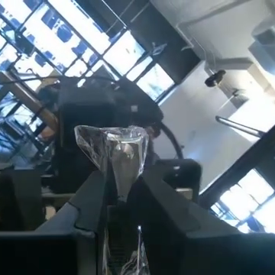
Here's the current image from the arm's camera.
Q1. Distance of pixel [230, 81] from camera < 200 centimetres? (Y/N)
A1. N

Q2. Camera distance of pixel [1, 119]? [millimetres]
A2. 2469 millimetres

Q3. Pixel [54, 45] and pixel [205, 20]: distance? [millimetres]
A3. 2271 millimetres

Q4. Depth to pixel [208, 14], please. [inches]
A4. 137.7 inches

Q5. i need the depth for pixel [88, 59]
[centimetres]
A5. 394.1 centimetres

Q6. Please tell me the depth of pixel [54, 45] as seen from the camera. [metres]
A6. 3.776 metres

